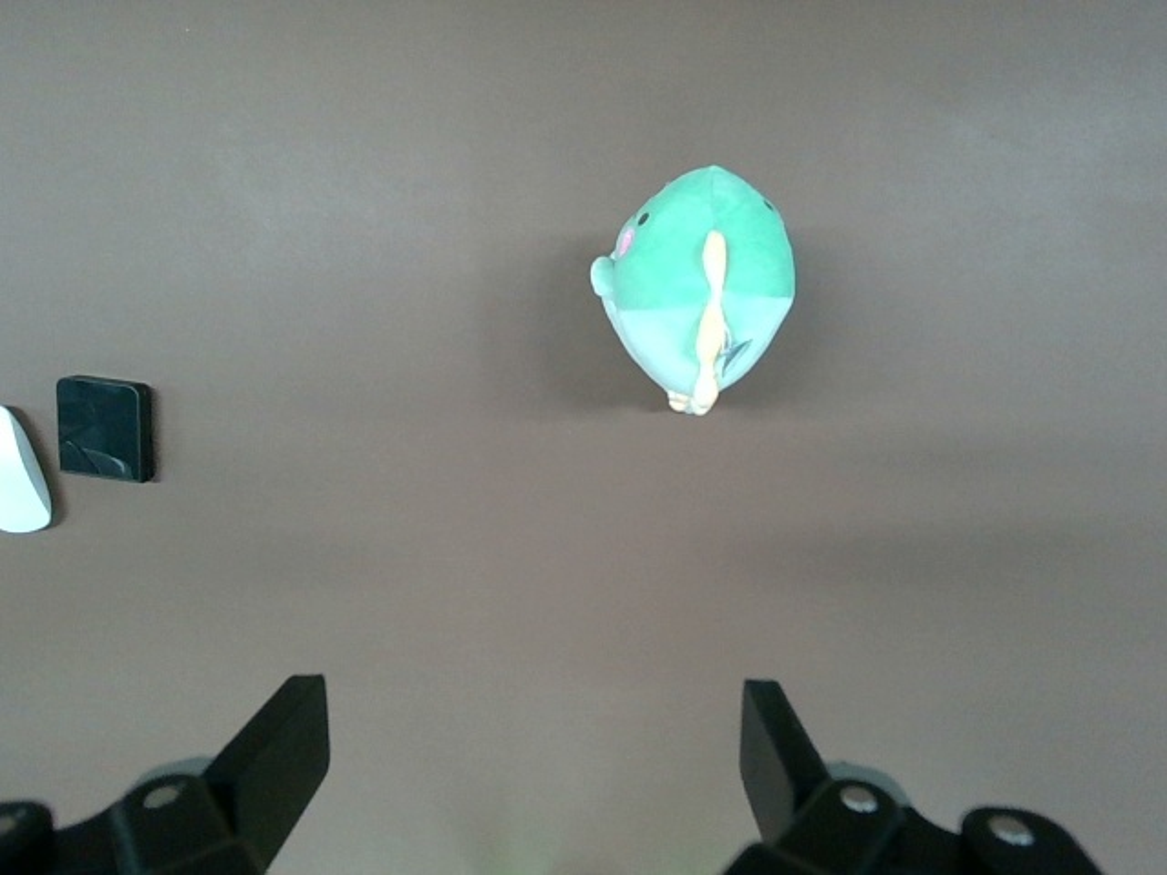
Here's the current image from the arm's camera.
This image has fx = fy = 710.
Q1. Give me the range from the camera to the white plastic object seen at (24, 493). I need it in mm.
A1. 606 millimetres, roughly.

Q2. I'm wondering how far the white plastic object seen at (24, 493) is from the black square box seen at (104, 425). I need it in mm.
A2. Best guess: 101 millimetres.

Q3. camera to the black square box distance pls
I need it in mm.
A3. I'd say 590 millimetres.

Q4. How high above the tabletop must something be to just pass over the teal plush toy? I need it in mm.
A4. Its top is 186 millimetres up.

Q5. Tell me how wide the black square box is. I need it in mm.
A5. Around 78 millimetres across.

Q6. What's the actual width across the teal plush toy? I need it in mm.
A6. Something like 114 millimetres.

